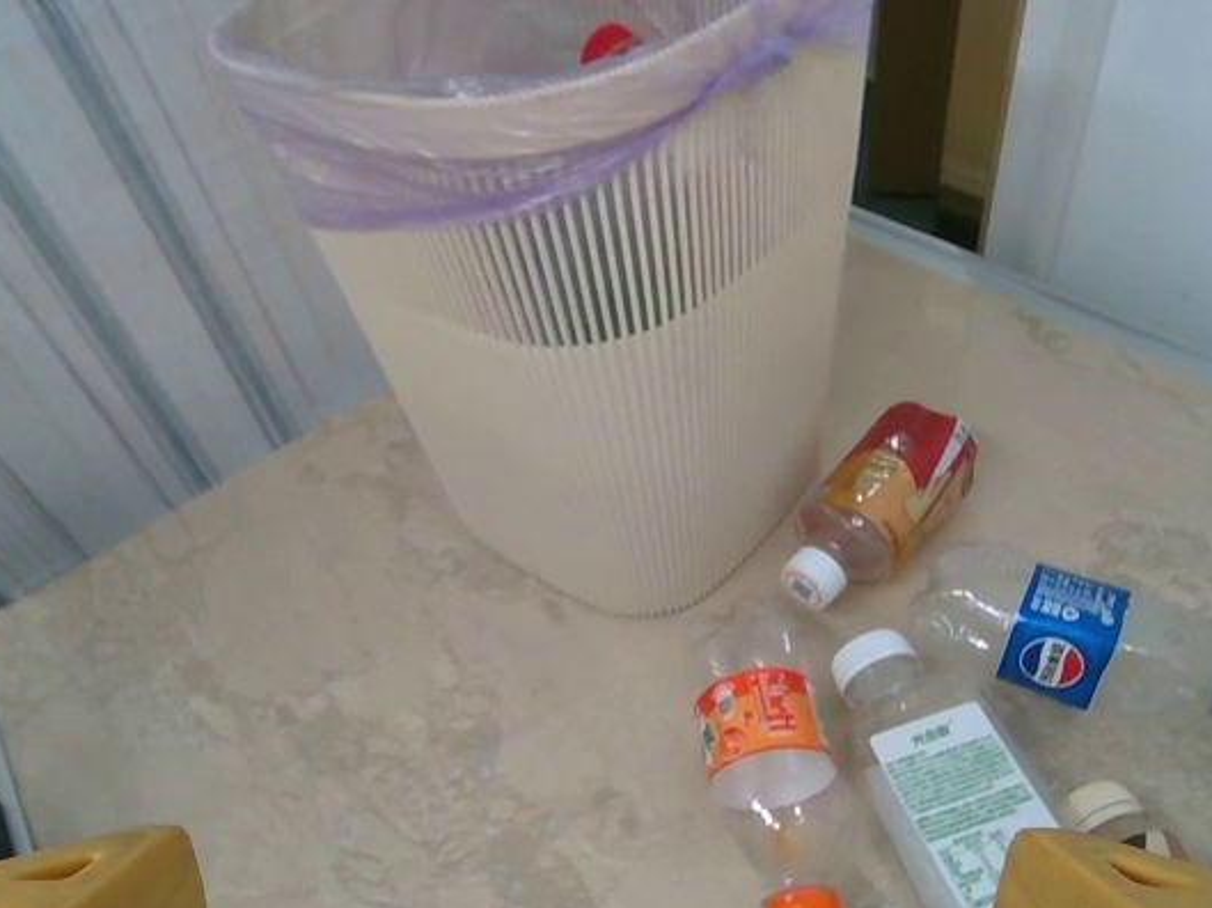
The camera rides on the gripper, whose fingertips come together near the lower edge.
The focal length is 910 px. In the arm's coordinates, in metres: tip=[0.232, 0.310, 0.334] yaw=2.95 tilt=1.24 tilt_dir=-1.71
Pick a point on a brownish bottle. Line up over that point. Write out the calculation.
Brownish bottle: pixel (894, 494)
Where the gripper would land: below the image
Error right in the image: about 0.117 m
Error up in the image: about 0.307 m
Image right, in the arm's axes = (cos(yaw), sin(yaw)) = (cos(2.95), sin(2.95)) = (-0.982, 0.190)
Image up, in the arm's axes = (-sin(yaw), cos(yaw)) = (-0.190, -0.982)
Move = error right * image right + error up * image up = 0.117 * (-0.982, 0.190) + 0.307 * (-0.190, -0.982) = (-0.173, -0.279) m
New position = tip + move = (0.232, 0.310) + (-0.173, -0.279) = (0.059, 0.031) m
Length of the move = sqrt((-0.173)^2 + (-0.279)^2) = 0.328 m
Lined up to begin with (within 0.02 m)? 0.328 >= 0.02, so no
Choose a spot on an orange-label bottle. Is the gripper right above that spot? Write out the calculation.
Orange-label bottle: pixel (766, 746)
Where the gripper would land: below the image
Error right in the image: about 0.032 m
Error up in the image: about 0.165 m
Image right, in the arm's axes = (cos(yaw), sin(yaw)) = (cos(2.95), sin(2.95)) = (-0.982, 0.190)
Image up, in the arm's axes = (-sin(yaw), cos(yaw)) = (-0.190, -0.982)
Move = error right * image right + error up * image up = 0.032 * (-0.982, 0.190) + 0.165 * (-0.190, -0.982) = (-0.063, -0.156) m
New position = tip + move = (0.232, 0.310) + (-0.063, -0.156) = (0.169, 0.154) m
Length of the move = sqrt((-0.063)^2 + (-0.156)^2) = 0.168 m
Lined up (within 0.02 m)? 0.168 >= 0.02, so no
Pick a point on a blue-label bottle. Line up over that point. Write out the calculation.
Blue-label bottle: pixel (1077, 629)
Where the gripper would land: below the image
Error right in the image: about 0.175 m
Error up in the image: about 0.210 m
Image right, in the arm's axes = (cos(yaw), sin(yaw)) = (cos(2.95), sin(2.95)) = (-0.982, 0.190)
Image up, in the arm's axes = (-sin(yaw), cos(yaw)) = (-0.190, -0.982)
Move = error right * image right + error up * image up = 0.175 * (-0.982, 0.190) + 0.210 * (-0.190, -0.982) = (-0.212, -0.173) m
New position = tip + move = (0.232, 0.310) + (-0.212, -0.173) = (0.020, 0.137) m
Length of the move = sqrt((-0.212)^2 + (-0.173)^2) = 0.274 m
Lined up to begin with (within 0.02 m)? 0.274 >= 0.02, so no
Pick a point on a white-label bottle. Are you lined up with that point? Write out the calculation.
White-label bottle: pixel (940, 789)
Where the gripper would land: below the image
Error right in the image: about 0.103 m
Error up in the image: about 0.148 m
Image right, in the arm's axes = (cos(yaw), sin(yaw)) = (cos(2.95), sin(2.95)) = (-0.982, 0.190)
Image up, in the arm's axes = (-sin(yaw), cos(yaw)) = (-0.190, -0.982)
Move = error right * image right + error up * image up = 0.103 * (-0.982, 0.190) + 0.148 * (-0.190, -0.982) = (-0.129, -0.126) m
New position = tip + move = (0.232, 0.310) + (-0.129, -0.126) = (0.103, 0.184) m
Length of the move = sqrt((-0.129)^2 + (-0.126)^2) = 0.180 m
Lined up (within 0.02 m)? 0.180 >= 0.02, so no
